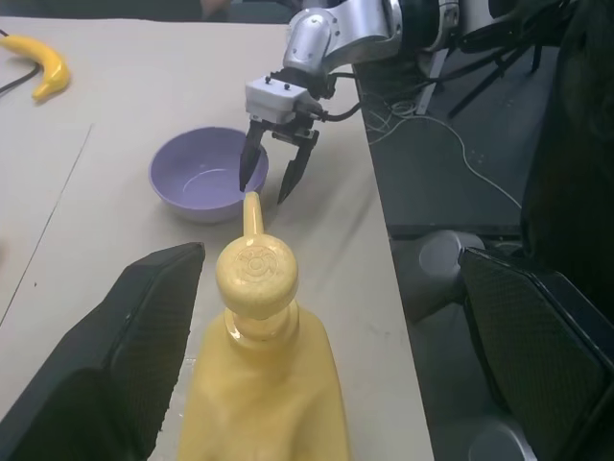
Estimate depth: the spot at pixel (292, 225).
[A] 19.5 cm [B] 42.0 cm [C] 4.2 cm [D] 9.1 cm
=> B
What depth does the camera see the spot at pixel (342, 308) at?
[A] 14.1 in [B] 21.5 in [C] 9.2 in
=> A
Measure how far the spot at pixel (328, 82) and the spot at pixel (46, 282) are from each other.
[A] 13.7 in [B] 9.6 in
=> A
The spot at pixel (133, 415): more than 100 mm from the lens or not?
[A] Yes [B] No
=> B
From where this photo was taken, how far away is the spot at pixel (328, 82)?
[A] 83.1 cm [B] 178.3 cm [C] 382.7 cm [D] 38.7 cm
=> D
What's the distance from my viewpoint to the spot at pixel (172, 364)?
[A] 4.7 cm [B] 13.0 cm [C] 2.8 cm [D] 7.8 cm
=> D
